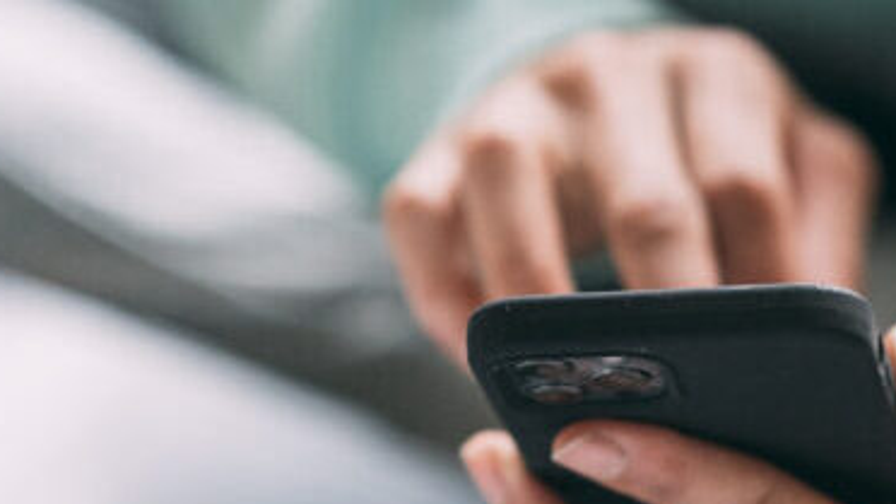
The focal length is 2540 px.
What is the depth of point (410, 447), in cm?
63.5
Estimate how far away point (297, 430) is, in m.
0.638
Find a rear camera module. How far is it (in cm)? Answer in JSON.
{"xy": [588, 379], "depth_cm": 43.5}
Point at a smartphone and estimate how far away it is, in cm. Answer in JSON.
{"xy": [704, 391], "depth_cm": 43.7}
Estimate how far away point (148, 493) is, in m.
0.613
